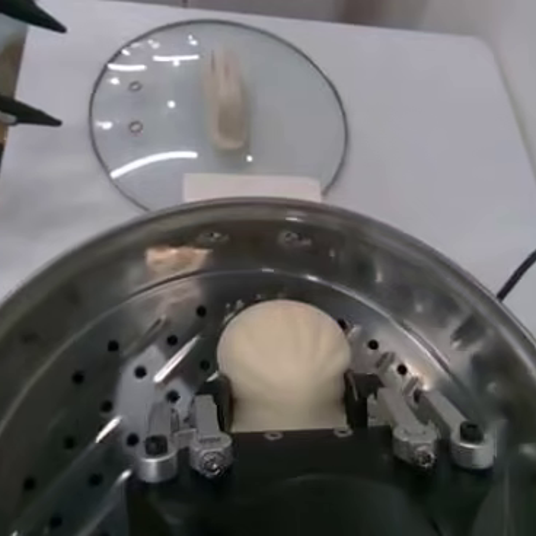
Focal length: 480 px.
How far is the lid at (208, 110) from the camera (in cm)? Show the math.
True span ≈ 27.6 cm
Opposite edges: (90, 125), (337, 95)
Span in the image = sqrt((337 - 90)^2 + (125 - 95)^2) = 249 px
Distance from the camera = focal length * true span / span in the image = 480 * 27.6 / 249 = 53.2 cm
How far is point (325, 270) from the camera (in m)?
0.280
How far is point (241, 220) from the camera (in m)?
0.253
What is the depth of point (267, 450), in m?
0.155
